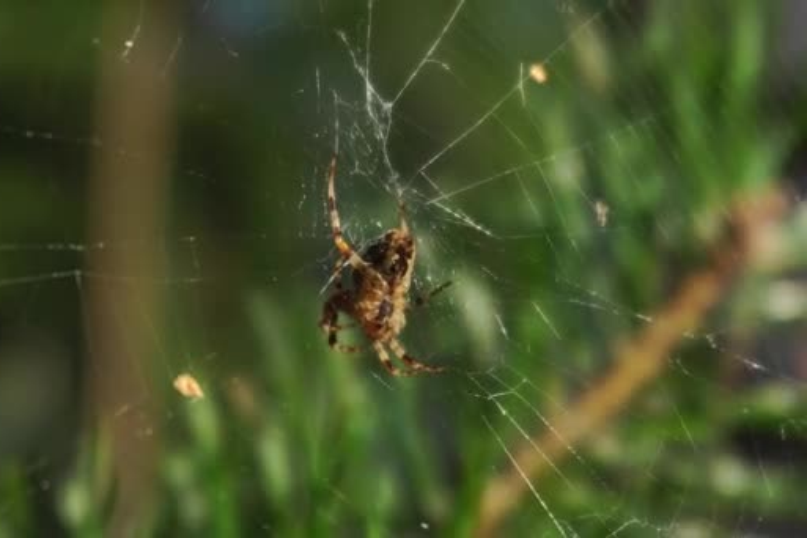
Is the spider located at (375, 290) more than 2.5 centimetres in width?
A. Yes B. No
B.
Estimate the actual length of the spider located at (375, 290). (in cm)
2.5 centimetres.
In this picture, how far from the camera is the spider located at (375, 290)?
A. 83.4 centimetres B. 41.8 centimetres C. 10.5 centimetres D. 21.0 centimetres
D.
